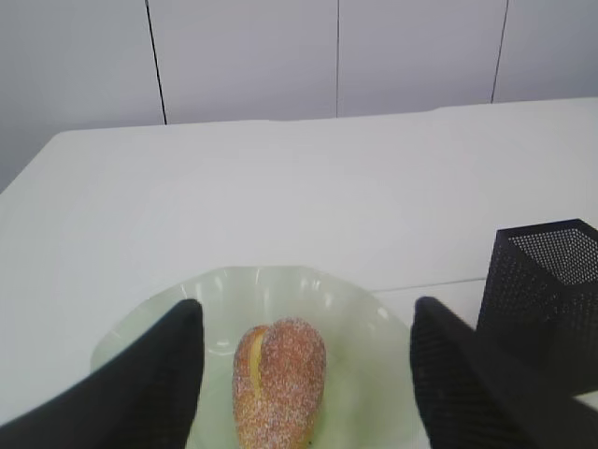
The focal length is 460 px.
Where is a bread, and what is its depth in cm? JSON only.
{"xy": [278, 369], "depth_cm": 28.7}
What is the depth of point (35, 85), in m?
0.922
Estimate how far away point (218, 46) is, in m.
0.946
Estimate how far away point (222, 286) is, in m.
0.389
